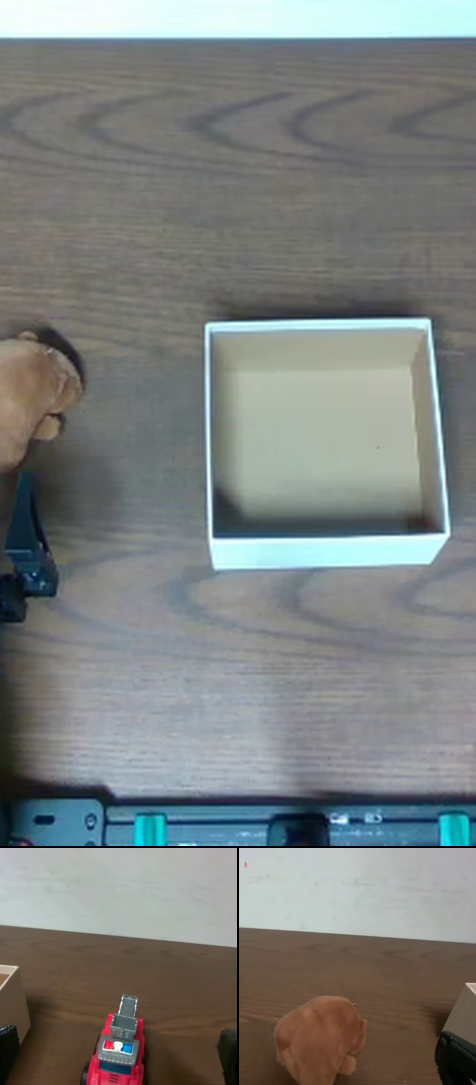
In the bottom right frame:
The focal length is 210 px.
the plush at (320, 1039) L/R: left
the plush at (320, 1039) z distance from camera: 8 inches
